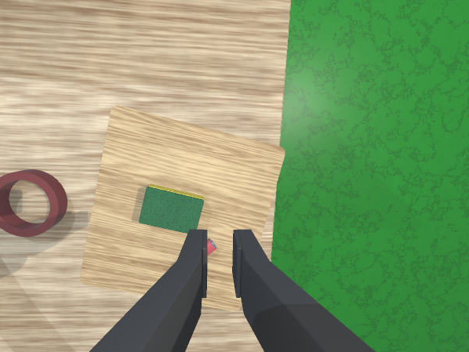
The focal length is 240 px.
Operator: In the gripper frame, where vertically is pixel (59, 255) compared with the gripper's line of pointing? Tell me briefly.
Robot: Approximately 142 millimeters down.
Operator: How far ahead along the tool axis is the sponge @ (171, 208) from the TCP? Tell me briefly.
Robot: Roughly 242 millimeters.
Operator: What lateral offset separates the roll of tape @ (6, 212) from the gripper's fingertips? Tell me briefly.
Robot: Looks like 318 millimeters to the left.
